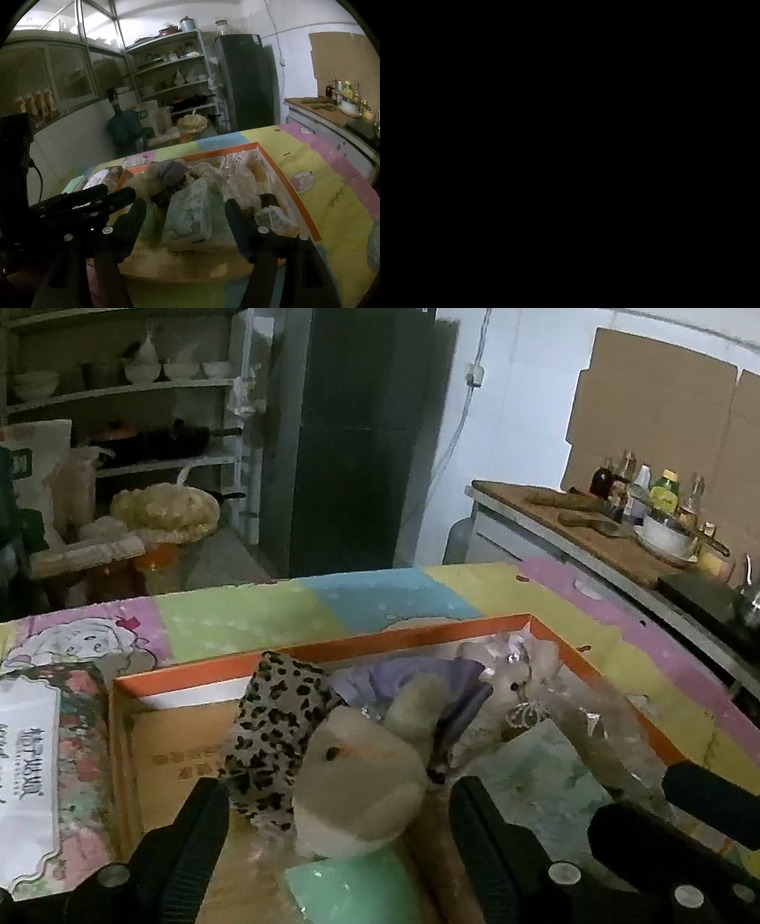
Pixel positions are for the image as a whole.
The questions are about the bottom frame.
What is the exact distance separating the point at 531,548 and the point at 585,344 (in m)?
0.936

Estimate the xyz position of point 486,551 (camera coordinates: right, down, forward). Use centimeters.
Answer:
(29.7, -18.5, 123.1)

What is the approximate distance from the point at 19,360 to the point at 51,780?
205.3 centimetres

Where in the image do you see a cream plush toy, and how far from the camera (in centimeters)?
(358, 792), 12.4 centimeters

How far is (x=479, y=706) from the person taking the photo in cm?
16.9

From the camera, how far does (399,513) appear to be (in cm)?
221.5

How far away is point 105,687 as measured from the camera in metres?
0.189

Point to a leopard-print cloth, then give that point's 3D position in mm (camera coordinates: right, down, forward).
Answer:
(277, 740), at (-43, 53, 184)

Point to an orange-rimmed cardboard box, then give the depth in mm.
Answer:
(325, 650), 261 mm

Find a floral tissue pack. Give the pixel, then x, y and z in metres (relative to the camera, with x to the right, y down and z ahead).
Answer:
(9, 794), at (-0.128, 0.059, 0.107)

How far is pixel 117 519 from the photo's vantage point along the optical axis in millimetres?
1132

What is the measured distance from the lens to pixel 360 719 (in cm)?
14.8

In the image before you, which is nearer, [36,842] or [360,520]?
[36,842]

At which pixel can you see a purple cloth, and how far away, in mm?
(380,676), 176 mm

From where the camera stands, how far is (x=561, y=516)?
39.18 inches

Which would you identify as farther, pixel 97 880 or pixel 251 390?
pixel 251 390

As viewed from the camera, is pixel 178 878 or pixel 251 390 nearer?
pixel 178 878

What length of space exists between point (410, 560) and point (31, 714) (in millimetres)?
2323

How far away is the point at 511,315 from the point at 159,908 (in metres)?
2.065

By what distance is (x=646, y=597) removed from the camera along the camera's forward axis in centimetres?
79.8

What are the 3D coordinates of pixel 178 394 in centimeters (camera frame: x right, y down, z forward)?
(-85.6, -100.8, 167.7)

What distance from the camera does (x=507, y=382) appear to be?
165.7 centimetres
